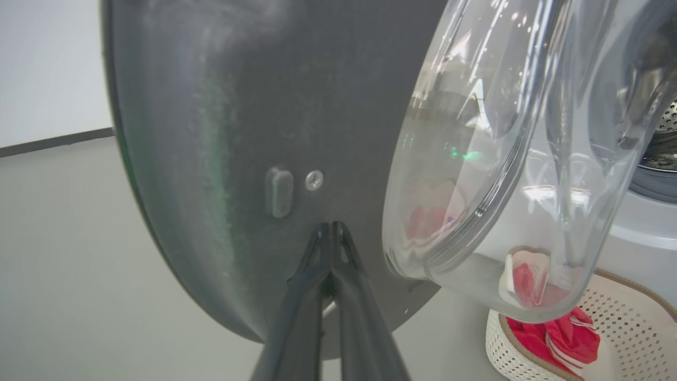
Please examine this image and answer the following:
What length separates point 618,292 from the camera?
1.430 ft

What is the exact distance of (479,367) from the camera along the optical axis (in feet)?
1.470

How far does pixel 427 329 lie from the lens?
19.57 inches

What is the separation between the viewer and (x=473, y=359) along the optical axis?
458 millimetres

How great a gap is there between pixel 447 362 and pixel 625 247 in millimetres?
363

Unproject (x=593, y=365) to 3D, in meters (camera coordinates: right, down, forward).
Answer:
(0.443, 0.315, 0.417)

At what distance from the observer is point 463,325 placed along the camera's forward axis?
0.493 m

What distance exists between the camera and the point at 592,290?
46.3 cm

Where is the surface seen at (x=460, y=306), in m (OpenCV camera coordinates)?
(0.246, 0.244, 0.515)

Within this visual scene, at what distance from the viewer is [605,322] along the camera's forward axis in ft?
1.495

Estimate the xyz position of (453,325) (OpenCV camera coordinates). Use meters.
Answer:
(0.224, 0.274, 0.496)

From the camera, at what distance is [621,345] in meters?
0.420

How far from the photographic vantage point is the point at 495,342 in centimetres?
41.1
